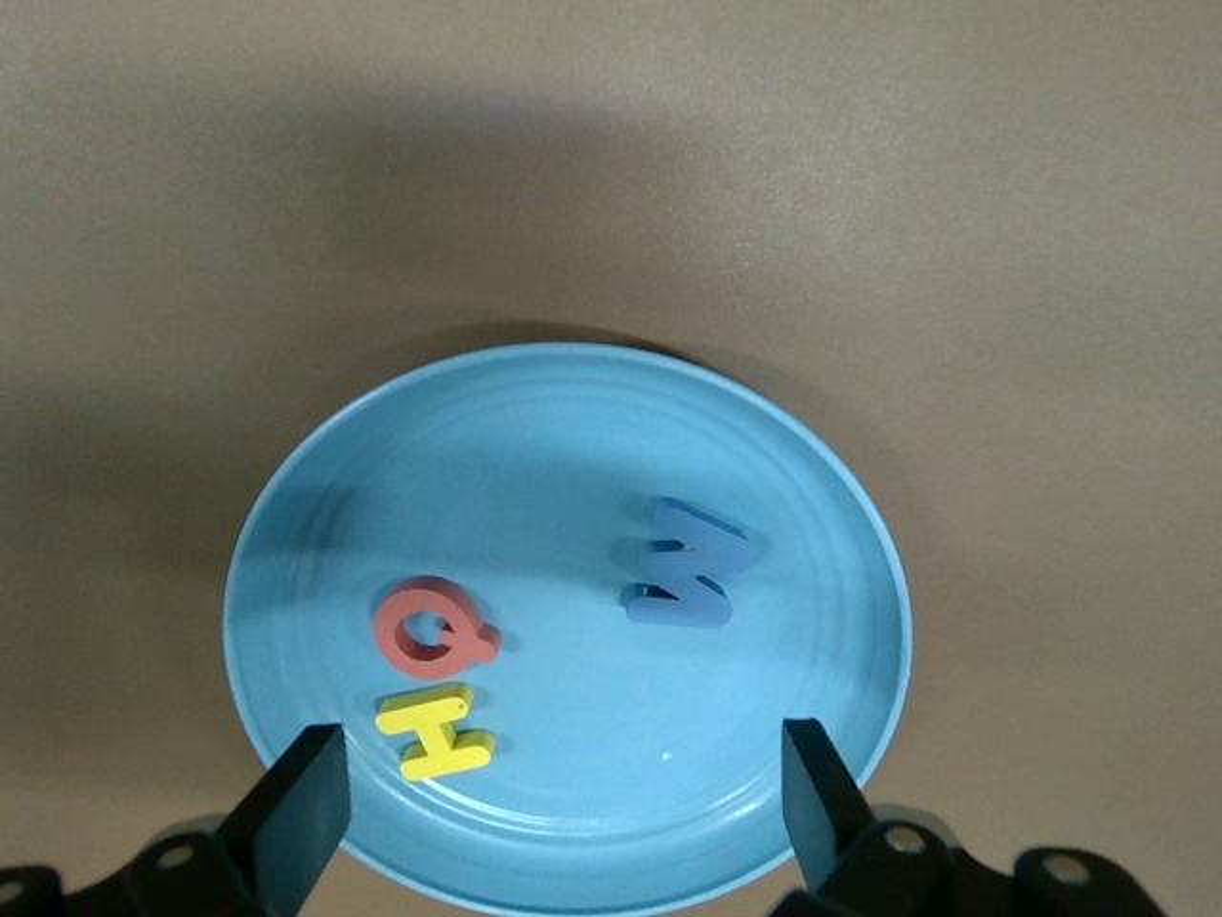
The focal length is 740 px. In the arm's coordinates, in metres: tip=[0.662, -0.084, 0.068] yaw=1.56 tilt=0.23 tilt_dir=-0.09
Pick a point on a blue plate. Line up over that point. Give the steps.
Blue plate: at (503, 472)
Spot straight below the gripper: (581, 582)
Gap right in the picture ≈ -0.022 m
Gap up in the picture ≈ 0.037 m
Picture right, in the arm's axes = (cos(yaw), sin(yaw)) = (cos(1.56), sin(1.56)) = (0.011, 1.000)
Picture up, in the arm's axes = (-sin(yaw), cos(yaw)) = (-1.000, 0.011)
Move = gap right · picture right + gap up · picture up = -0.022 · (0.011, 1.000) + 0.037 · (-1.000, 0.011) = (-0.037, -0.022) m
Goal = tip + move = (0.662, -0.084) + (-0.037, -0.022) = (0.625, -0.106) m
Distance to move = √((-0.037)² + (-0.022)²) = 0.043 m
Lined up to begin with (within 0.02 m)? 0.043 ≥ 0.02, so no
